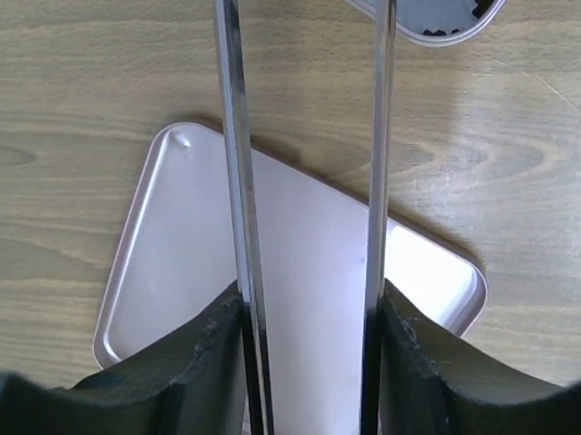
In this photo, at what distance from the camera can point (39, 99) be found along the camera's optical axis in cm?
26.7

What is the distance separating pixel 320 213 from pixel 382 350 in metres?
0.134

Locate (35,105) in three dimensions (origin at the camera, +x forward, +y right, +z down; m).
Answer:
(0.269, -0.136, -0.060)

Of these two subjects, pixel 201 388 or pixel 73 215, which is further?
pixel 73 215

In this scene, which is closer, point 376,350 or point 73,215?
point 376,350

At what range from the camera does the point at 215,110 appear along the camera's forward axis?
246 millimetres

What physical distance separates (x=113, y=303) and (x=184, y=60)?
0.159 metres

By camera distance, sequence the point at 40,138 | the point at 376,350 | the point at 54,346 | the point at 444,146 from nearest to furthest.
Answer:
the point at 376,350 < the point at 444,146 < the point at 40,138 < the point at 54,346

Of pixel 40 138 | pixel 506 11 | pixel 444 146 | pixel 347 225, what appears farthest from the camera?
pixel 40 138

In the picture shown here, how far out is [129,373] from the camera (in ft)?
0.265

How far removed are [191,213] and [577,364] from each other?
226 mm

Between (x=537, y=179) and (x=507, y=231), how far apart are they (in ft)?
0.096

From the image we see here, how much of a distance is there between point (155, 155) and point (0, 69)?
0.093 meters

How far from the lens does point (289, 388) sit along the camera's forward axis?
0.991ft

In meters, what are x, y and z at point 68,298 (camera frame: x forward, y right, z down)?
(0.319, -0.143, 0.052)

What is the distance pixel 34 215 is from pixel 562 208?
29.2 centimetres

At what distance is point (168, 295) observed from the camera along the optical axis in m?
0.298

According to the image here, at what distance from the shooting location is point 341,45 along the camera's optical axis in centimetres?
22.0

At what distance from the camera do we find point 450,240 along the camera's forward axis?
243 millimetres

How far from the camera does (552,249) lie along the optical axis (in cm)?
23.2

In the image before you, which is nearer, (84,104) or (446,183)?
(446,183)

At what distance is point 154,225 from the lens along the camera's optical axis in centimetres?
28.1

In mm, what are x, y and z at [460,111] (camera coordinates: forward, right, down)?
(218, 77, -48)
